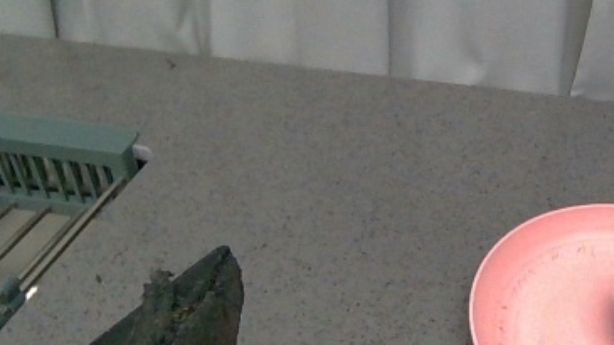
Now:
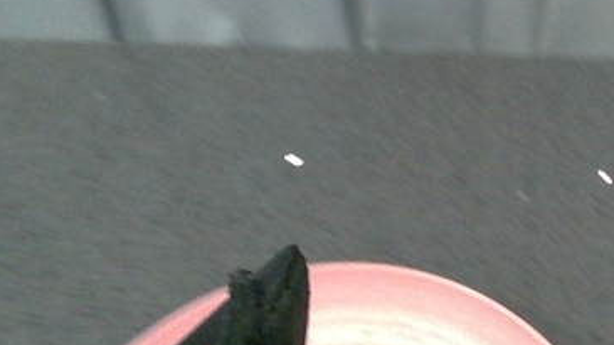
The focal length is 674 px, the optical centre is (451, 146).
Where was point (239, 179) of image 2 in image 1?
[511, 164]
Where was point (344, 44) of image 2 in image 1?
[556, 91]
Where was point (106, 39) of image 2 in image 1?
[385, 73]
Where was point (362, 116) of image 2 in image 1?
[580, 136]
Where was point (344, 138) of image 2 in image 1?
[572, 148]
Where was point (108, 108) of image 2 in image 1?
[406, 116]
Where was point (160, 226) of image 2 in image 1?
[471, 186]
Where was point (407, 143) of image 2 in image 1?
out of view
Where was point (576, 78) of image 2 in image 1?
out of view
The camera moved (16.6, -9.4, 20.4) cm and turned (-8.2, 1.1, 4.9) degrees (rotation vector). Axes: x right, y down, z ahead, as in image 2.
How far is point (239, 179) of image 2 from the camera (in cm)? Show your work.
In image 1: (511, 164)
Lens distortion: small
Without the rotation = (511, 164) rotated by (8.2, -1.1, -4.9) degrees = (496, 63)
Disparity in x = 496 - 239 = 257 px
Pixels from centre = 496 - 451 = 45 px
Depth = (focal length * move right - pixels from centre * move ahead) / disparity = (674 * 16.6 - 45 * 20.4) / 257 = (11188.4 - 918) / 257 = 10270.4 / 257 = 40.0 cm
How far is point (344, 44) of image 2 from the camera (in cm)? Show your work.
In image 1: (556, 91)
Lens distortion: small
Without the rotation = (556, 91) rotated by (8.2, -1.1, -4.9) degrees = (536, -16)
Disparity in x = 536 - 344 = 192 px
Pixels from centre = 536 - 451 = 85 px
Depth = (focal length * move right - pixels from centre * move ahead) / disparity = (674 * 16.6 - 85 * 20.4) / 192 = (11188.4 - 1734) / 192 = 9454.4 / 192 = 49.2 cm
